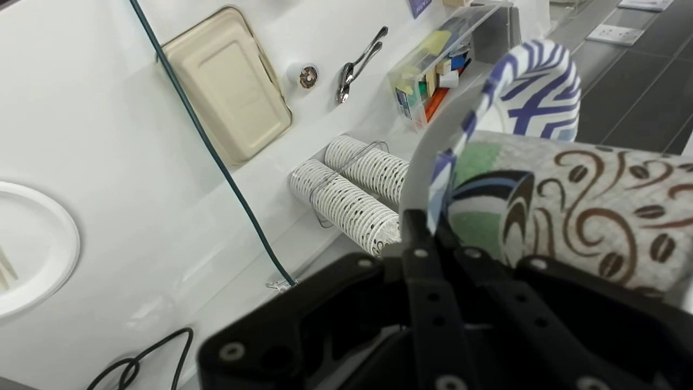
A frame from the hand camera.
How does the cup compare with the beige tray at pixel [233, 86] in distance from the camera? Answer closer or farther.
Closer
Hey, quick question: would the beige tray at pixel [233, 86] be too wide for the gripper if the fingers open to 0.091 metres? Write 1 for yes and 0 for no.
1
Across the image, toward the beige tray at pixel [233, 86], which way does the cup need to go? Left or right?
Left
